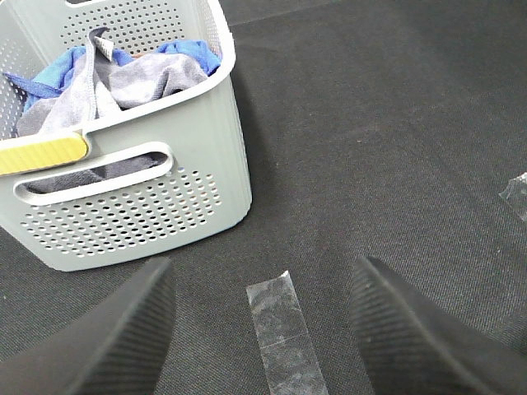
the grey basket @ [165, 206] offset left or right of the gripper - Left: 8.5 cm
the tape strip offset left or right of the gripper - Right: 1.9 cm
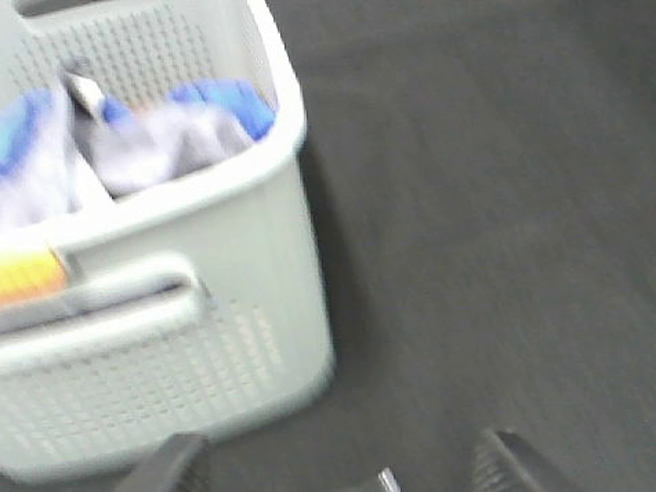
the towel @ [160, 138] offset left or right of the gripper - Left: 12.1 cm
